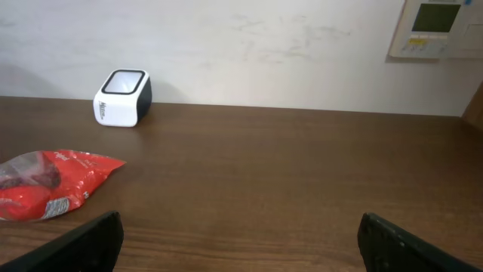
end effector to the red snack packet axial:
18 centimetres
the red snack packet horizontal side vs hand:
Left
